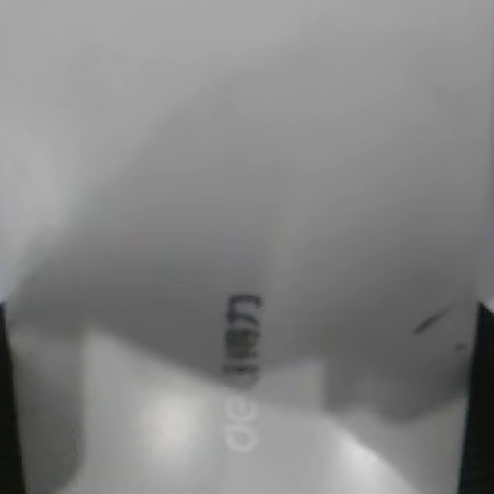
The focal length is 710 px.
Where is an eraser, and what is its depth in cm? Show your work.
Position in the image: (242, 187)
Opposite edges: (2, 201), (484, 201)
Span in pixels = 484 − 2 = 482 px
True span ≈ 5.9 cm
Depth = focal length × true span ÷ span in pixels = 710 × 5.9 ÷ 482 = 8.7 cm
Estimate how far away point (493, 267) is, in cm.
11.3
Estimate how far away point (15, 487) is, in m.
0.094
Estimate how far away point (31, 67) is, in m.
0.083
